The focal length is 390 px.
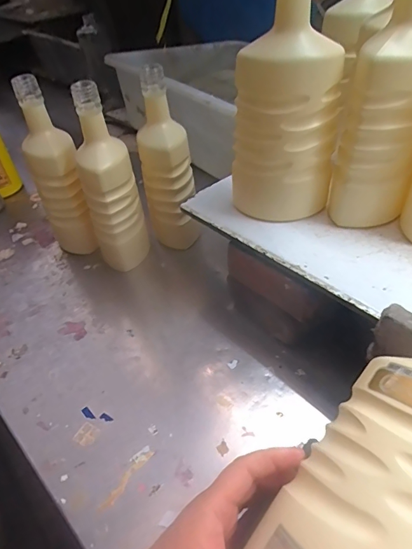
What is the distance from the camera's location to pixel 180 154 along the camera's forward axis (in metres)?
0.530

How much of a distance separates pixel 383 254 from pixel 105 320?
0.352m

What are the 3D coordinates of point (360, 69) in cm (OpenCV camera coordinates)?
(14.0, -18.5, 35.5)

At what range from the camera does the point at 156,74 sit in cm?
49.0

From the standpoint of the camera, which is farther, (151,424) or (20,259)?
(20,259)

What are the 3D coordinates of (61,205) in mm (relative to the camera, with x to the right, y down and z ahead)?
(-204, -97, 556)

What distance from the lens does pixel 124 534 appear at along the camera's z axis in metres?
0.353

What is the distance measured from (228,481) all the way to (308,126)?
320mm

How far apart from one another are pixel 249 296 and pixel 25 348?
288mm

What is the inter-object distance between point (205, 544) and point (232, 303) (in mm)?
319

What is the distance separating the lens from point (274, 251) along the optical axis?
0.423 metres

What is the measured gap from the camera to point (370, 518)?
0.222 metres

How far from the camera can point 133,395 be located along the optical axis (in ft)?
1.452

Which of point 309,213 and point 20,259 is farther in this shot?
point 20,259

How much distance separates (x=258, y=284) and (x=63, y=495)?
28.7 centimetres

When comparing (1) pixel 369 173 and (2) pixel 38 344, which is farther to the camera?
(2) pixel 38 344

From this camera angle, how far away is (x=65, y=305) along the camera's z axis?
553 millimetres

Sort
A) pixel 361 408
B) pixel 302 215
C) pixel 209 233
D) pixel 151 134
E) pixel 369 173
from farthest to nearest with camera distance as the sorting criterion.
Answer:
pixel 209 233, pixel 151 134, pixel 302 215, pixel 369 173, pixel 361 408

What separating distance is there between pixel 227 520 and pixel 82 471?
0.189m

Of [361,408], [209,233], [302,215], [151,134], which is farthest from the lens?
[209,233]

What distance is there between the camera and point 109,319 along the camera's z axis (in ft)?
1.750

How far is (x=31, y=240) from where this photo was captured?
65.3 cm

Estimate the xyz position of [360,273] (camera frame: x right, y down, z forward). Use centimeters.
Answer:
(15.1, -0.1, 38.5)
